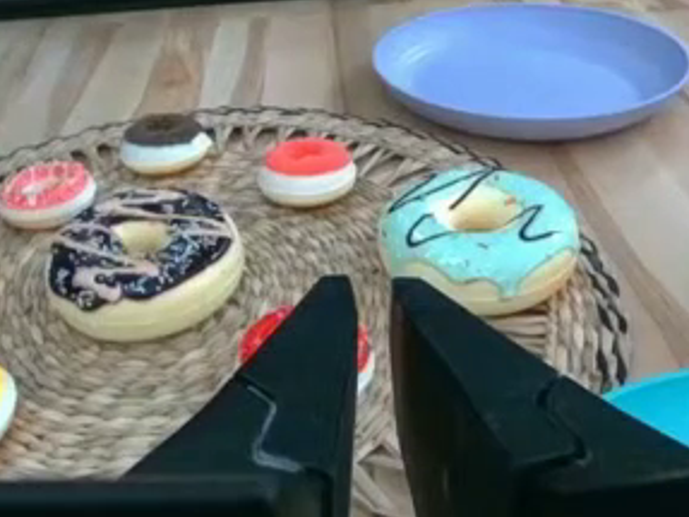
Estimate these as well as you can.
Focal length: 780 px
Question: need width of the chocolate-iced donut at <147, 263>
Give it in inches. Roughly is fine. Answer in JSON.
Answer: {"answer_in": 3}

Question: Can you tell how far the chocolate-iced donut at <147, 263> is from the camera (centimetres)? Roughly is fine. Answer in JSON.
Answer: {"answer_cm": 31}

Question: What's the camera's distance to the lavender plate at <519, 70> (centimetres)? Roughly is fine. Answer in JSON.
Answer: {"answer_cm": 53}

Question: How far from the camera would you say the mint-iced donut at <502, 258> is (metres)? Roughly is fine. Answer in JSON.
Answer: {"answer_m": 0.30}

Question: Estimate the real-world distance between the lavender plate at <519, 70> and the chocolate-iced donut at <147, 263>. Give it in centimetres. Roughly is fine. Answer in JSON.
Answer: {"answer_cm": 32}

